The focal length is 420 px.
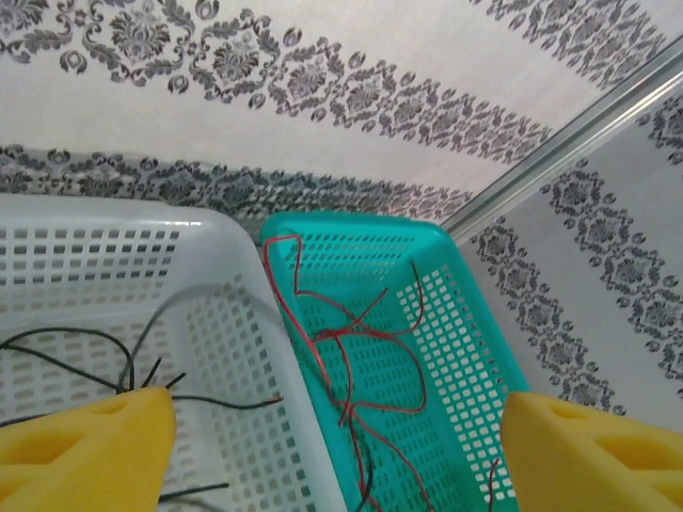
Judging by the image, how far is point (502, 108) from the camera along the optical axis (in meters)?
0.445

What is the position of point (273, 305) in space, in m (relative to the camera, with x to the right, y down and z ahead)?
(-0.044, 0.034, 0.308)

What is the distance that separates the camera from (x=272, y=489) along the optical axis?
286 mm

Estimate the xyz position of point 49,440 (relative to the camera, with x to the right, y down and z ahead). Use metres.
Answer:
(-0.049, 0.031, 0.072)

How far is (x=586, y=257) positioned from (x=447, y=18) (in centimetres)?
39.1

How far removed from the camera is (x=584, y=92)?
1.561 ft

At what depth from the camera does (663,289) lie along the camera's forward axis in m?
0.493

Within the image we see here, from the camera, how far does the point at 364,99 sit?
1.163ft

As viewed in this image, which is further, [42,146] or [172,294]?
[172,294]

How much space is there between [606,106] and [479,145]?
0.525ft

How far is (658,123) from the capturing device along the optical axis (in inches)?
19.05

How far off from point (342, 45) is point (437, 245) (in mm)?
271

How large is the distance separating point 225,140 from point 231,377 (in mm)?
185

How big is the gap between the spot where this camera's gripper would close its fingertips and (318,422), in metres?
0.204

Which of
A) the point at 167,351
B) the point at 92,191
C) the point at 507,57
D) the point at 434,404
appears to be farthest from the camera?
the point at 434,404

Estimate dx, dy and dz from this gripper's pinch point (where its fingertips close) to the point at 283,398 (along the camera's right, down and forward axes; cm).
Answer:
(-3.6, 6.1, 19.3)

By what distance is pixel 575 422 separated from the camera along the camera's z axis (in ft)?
0.245

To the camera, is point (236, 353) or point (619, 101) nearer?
point (236, 353)

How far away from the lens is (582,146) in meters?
0.532

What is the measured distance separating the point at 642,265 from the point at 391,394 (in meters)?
0.347

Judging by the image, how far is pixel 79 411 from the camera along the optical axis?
7.8 centimetres

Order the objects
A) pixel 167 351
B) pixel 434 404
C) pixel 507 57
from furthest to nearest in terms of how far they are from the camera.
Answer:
1. pixel 434 404
2. pixel 507 57
3. pixel 167 351

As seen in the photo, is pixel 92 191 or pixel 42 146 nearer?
pixel 42 146

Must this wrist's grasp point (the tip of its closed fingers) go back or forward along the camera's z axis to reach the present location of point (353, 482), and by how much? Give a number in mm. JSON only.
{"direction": "forward", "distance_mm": 180}

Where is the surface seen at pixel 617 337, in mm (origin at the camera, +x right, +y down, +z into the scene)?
(362, 100, 531)

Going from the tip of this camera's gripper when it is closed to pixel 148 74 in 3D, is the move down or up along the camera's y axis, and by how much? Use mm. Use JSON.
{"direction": "up", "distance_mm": 149}

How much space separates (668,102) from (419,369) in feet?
1.380
